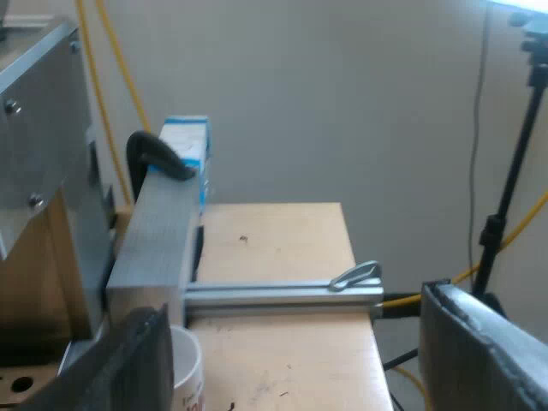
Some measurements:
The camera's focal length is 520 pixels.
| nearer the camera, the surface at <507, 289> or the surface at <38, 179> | The surface at <38, 179>. |
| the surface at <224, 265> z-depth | 0.72 m. |
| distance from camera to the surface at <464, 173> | 1.44 m. |
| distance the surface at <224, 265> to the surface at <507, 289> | 1.15 m. |
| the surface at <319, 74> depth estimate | 1.25 m. |
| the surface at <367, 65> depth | 1.25 m. |
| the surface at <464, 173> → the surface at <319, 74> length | 0.50 m. |
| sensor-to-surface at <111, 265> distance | 0.61 m. |
